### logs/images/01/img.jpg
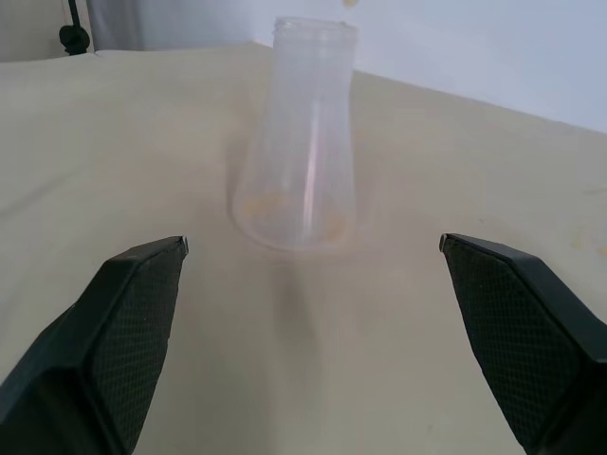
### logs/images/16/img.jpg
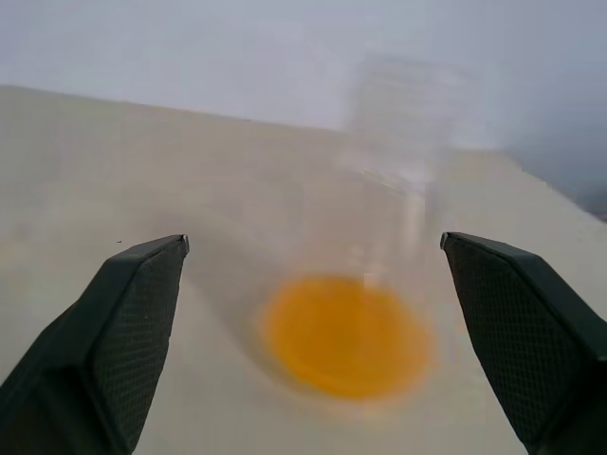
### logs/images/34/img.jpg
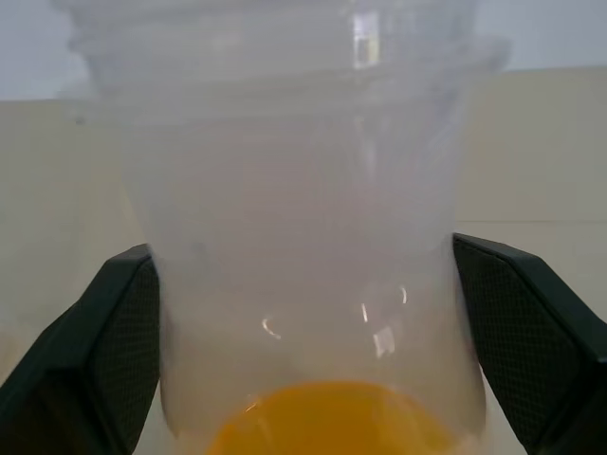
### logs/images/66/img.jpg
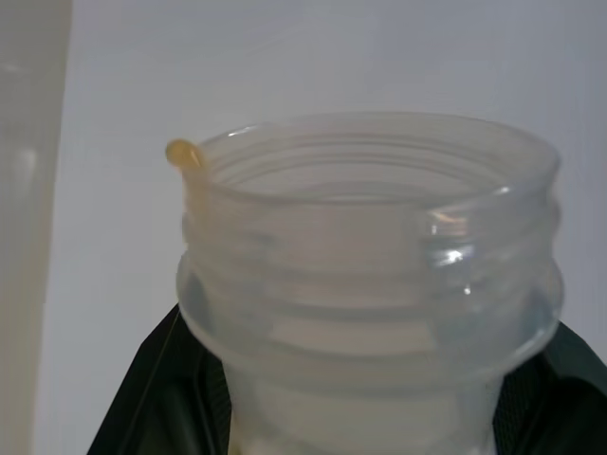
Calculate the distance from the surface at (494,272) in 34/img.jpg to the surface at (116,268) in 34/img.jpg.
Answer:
About 75 millimetres.
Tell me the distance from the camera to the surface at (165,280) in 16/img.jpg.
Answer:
About 85 millimetres.
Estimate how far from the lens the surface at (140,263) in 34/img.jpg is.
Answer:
About 72 millimetres.
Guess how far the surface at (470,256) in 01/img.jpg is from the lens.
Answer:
About 88 millimetres.
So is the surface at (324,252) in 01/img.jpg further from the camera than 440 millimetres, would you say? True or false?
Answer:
False.
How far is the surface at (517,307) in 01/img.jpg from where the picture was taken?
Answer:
About 69 millimetres.
